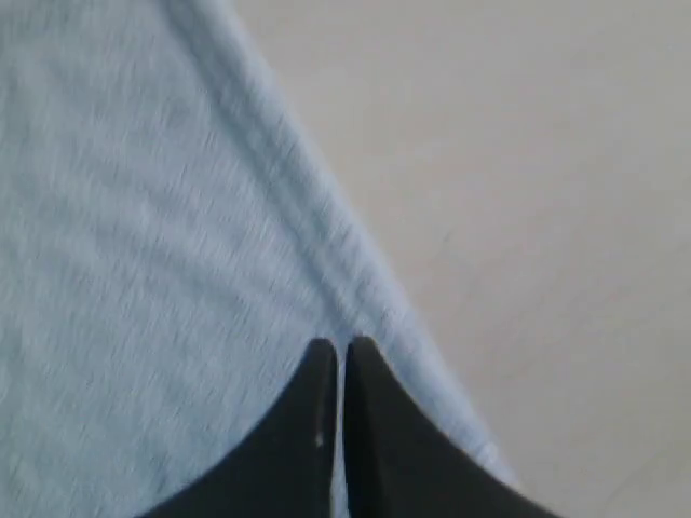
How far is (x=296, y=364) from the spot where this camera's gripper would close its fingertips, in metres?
0.093

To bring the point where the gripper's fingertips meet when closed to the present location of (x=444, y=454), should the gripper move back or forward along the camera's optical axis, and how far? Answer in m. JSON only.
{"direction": "back", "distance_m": 0.047}

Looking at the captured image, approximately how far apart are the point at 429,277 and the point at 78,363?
0.143 metres

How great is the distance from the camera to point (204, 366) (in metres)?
0.210

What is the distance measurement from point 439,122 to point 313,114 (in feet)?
0.181

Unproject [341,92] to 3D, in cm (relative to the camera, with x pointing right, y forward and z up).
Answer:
(-0.1, 23.7, 6.4)

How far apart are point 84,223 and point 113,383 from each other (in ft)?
0.222

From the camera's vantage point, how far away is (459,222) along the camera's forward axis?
0.220 meters

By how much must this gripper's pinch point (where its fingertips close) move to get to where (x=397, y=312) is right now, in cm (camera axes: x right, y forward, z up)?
(2.2, 9.2, 0.2)

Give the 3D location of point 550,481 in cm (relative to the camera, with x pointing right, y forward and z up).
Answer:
(7.6, 19.7, -9.0)

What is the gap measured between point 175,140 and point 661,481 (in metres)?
0.233

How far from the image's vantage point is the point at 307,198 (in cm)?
22.4

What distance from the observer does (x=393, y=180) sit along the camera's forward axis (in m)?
0.225

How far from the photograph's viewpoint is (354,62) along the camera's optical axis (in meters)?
0.240

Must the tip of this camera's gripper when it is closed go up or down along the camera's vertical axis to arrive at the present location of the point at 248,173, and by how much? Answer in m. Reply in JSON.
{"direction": "up", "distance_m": 0.059}

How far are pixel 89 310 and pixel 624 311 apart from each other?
212mm

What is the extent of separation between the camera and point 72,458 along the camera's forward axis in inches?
8.02

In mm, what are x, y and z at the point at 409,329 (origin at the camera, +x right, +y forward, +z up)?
(26, 210, -37)

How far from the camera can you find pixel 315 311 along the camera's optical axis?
213 millimetres

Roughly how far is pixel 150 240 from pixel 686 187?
0.221 metres

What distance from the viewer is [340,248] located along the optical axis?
21.8 cm

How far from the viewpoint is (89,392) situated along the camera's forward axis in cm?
20.9
